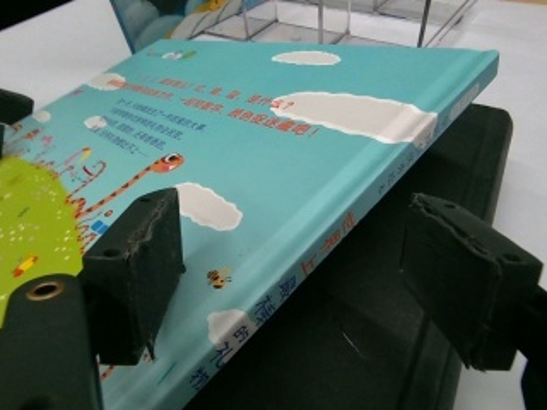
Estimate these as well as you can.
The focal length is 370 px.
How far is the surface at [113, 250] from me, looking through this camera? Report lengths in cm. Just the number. 6.7
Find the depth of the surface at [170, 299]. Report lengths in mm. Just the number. 88
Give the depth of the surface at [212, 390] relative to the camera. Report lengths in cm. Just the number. 11.1
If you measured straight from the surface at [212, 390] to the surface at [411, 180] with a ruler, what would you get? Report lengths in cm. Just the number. 11.4
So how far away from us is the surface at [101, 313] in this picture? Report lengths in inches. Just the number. 2.6
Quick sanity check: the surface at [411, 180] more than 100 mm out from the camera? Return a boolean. True
